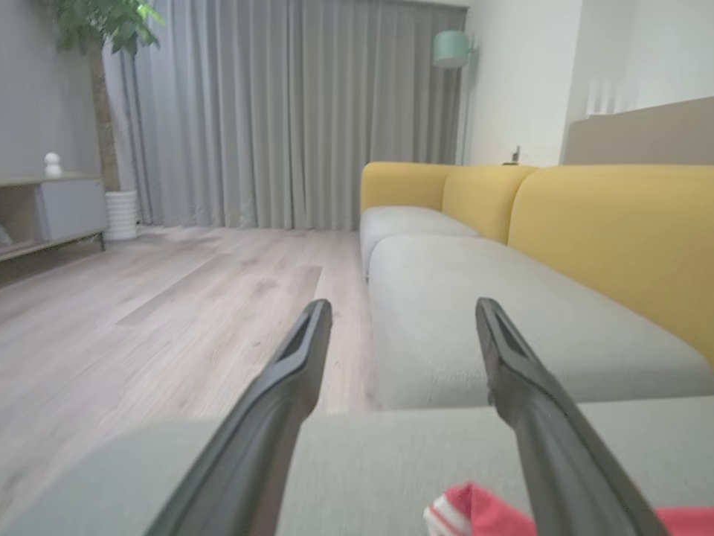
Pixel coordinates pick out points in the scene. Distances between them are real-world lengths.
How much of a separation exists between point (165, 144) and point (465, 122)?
2669 mm

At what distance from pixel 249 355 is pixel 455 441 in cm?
103.2

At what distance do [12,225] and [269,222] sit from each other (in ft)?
6.085

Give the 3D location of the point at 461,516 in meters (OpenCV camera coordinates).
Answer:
(0.064, 0.155, 0.211)

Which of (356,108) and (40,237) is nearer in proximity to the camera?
(40,237)

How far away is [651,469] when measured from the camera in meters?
0.281

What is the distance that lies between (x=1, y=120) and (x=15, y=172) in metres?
0.278

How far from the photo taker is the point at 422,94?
3383 millimetres

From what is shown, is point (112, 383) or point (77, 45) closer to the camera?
point (112, 383)

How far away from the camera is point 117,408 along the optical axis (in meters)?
0.982

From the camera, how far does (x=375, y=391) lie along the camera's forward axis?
3.406ft

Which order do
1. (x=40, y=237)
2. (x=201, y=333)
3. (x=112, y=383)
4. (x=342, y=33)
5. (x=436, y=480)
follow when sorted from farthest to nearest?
1. (x=342, y=33)
2. (x=40, y=237)
3. (x=201, y=333)
4. (x=112, y=383)
5. (x=436, y=480)

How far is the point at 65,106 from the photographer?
261.1 cm

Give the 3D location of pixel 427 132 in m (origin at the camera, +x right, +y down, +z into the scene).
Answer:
(0.672, -1.294, 3.471)

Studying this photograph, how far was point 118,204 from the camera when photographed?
2.781 metres

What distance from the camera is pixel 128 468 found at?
12.99 inches

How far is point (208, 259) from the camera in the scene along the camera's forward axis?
2.451m
